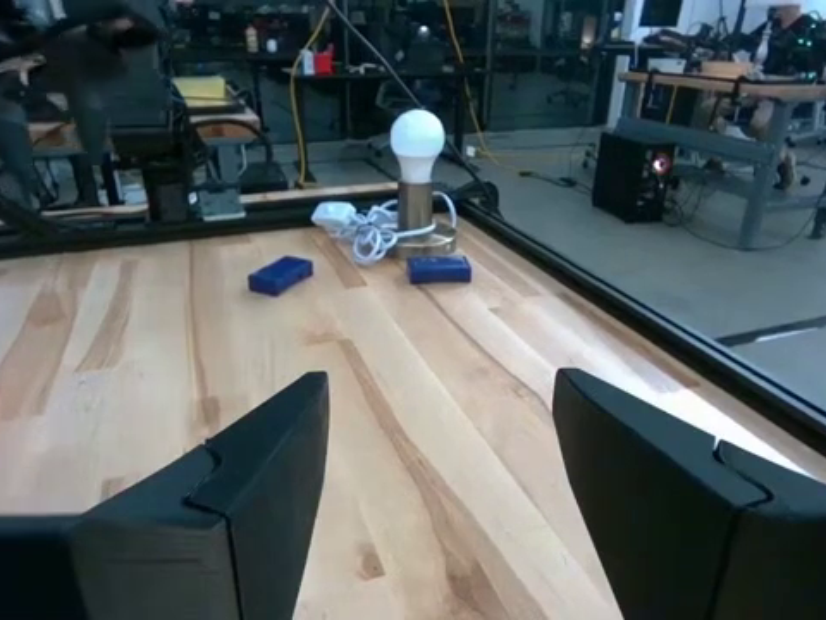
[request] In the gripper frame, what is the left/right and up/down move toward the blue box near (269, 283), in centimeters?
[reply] Left by 13.9 cm and down by 10.9 cm
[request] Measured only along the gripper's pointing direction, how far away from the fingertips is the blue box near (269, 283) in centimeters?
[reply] Approximately 41.4 cm
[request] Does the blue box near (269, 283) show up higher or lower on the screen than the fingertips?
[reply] Higher
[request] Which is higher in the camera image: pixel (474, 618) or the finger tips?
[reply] The finger tips
